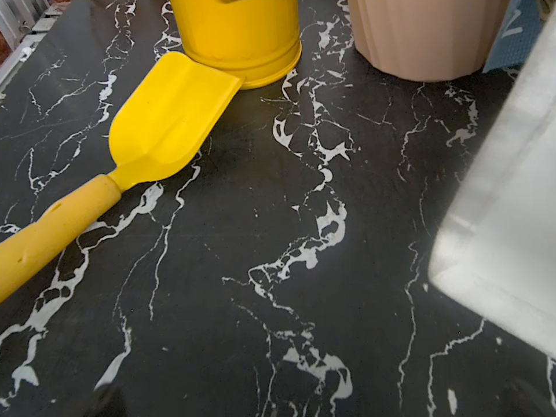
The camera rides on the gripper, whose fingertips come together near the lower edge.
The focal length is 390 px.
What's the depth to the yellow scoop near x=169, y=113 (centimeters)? 23.8
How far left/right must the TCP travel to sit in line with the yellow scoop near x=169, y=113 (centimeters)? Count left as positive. +8.8
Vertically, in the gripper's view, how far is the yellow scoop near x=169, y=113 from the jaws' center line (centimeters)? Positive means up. +1.6
